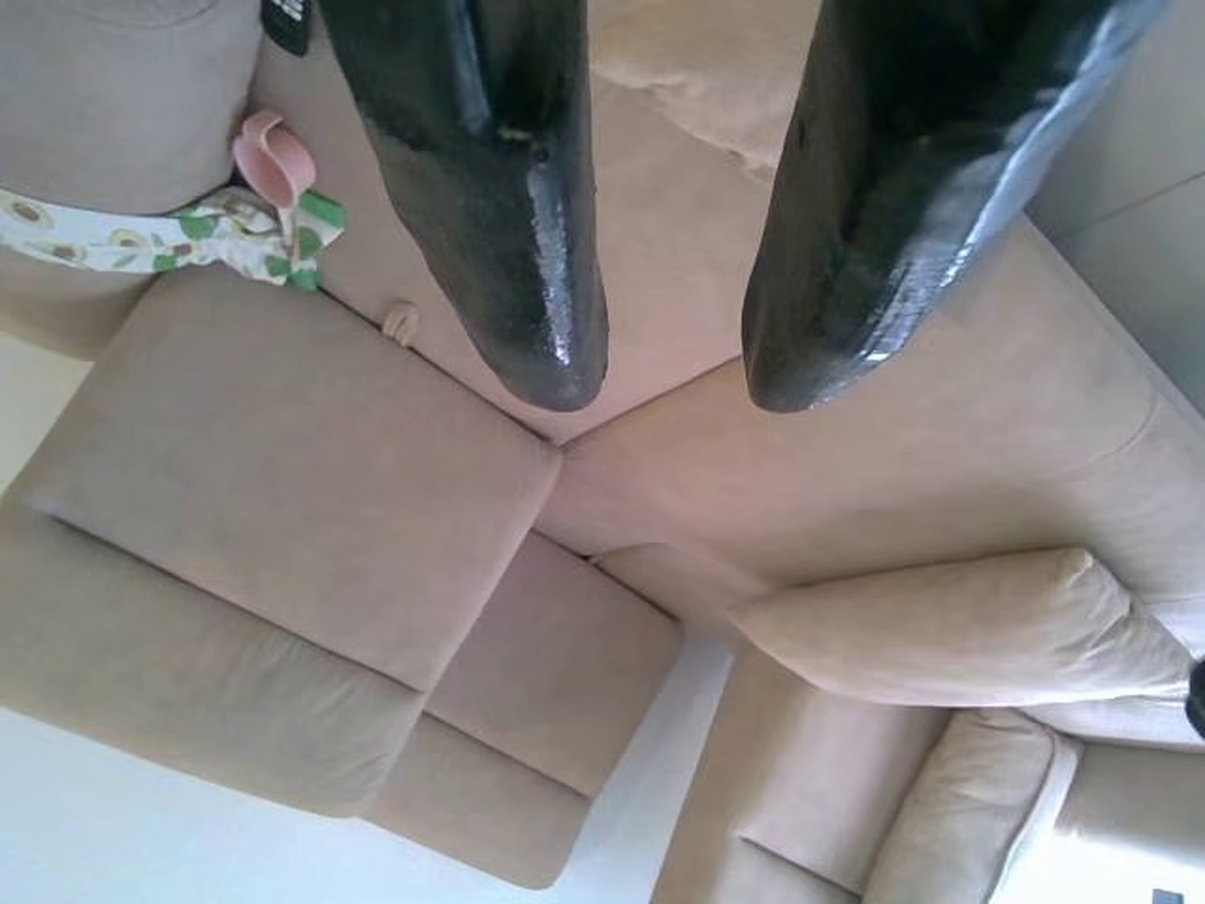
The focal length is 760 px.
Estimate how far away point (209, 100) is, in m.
0.666
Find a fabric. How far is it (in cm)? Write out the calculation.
Location: (253, 443)
Endpoints: (100, 363), (507, 560)
Span in the image = √((507 − 100)² + (560 − 363)²) = 452 px
Actual span ≈ 57.5 cm
Depth = focal length × actual span / span in the image = 760 × 57.5 / 452 = 96.7 cm
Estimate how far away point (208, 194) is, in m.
0.821
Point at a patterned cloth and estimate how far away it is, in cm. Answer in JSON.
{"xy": [232, 226], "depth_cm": 85.7}
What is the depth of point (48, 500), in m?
0.910
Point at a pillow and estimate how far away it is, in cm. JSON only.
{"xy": [1027, 629], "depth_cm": 88.4}
